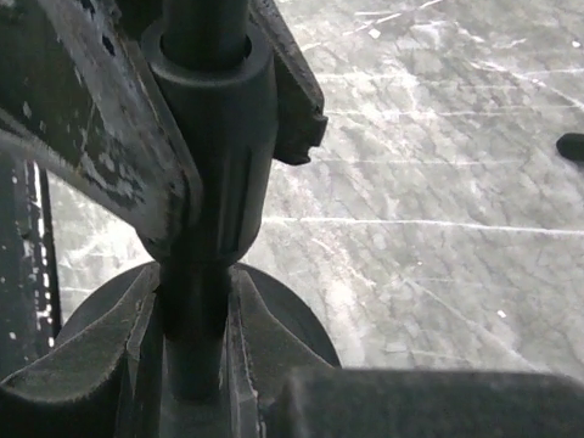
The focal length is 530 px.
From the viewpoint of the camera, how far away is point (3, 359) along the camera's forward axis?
0.320m

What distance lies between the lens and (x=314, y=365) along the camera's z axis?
80 mm

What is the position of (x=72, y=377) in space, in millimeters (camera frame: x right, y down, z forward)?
(-31, 22, 70)

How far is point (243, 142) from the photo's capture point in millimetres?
84

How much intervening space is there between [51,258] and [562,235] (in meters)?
0.313

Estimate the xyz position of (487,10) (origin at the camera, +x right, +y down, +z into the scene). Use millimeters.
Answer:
(129, -139, 371)

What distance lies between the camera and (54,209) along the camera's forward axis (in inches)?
14.07

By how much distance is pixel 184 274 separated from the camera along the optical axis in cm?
11.0

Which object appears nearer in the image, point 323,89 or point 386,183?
point 386,183

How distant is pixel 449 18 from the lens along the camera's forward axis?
372 mm

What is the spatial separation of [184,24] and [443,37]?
12.98 inches

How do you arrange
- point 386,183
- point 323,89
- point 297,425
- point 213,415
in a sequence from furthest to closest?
point 323,89, point 386,183, point 213,415, point 297,425

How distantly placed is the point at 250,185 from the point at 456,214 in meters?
0.249

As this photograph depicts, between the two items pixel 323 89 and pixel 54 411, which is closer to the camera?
pixel 54 411

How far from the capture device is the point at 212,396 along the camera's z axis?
0.145 m

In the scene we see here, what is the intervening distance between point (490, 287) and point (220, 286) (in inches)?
8.81

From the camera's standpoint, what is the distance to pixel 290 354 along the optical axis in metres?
0.086

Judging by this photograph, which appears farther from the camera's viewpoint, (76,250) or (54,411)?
(76,250)

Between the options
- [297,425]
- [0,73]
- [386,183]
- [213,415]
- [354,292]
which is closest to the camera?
[297,425]

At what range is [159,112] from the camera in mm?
77

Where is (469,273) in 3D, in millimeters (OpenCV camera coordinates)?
(96, 30, 308)

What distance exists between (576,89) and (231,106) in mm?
322

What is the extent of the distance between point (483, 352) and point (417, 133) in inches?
5.33
